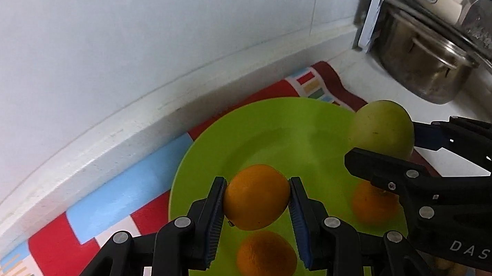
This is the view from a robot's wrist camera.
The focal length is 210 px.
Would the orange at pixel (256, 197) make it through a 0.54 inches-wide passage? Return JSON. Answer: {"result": false}
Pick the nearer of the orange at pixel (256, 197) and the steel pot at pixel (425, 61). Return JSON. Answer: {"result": "orange"}
